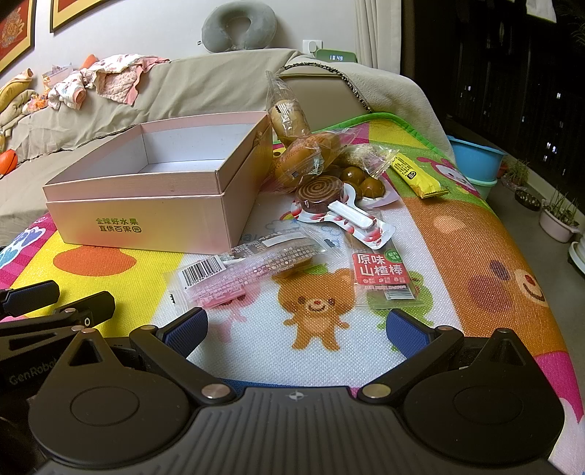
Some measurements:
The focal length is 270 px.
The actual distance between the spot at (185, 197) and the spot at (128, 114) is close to forty-three inches.
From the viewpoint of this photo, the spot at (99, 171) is ten inches away.
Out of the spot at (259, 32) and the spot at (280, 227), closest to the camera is the spot at (280, 227).
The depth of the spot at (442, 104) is twenty-eight inches.
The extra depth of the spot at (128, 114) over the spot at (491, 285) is twenty-nine inches.
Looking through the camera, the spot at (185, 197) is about six inches away.
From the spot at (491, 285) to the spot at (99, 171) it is sixteen inches.
